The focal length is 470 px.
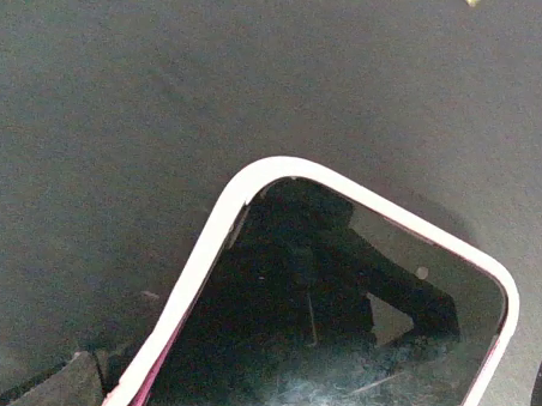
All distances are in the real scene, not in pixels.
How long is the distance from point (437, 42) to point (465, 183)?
0.034 meters

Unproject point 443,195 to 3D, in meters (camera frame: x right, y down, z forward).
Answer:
(0.042, -0.002, 0.112)

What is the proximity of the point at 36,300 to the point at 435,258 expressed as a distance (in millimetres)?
83

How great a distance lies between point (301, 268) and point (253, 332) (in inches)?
0.65

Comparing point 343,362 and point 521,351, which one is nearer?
point 343,362

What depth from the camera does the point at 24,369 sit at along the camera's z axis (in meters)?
0.097

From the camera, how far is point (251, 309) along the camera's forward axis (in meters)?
0.097

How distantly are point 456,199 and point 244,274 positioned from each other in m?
0.056

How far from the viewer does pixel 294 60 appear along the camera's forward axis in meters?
0.099

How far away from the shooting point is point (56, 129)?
9.2cm

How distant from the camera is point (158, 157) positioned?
0.097 meters

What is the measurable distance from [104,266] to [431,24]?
3.46 inches

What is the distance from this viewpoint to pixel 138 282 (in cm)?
9.9

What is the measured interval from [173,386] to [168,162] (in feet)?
0.149

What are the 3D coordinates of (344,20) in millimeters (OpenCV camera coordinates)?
(16, -39, 101)

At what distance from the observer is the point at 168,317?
94 mm

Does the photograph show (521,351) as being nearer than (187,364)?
No

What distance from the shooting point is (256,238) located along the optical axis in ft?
0.313

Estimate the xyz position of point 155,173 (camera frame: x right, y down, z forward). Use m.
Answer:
(-0.023, -0.006, 0.097)

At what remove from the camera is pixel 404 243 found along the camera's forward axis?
0.101 metres
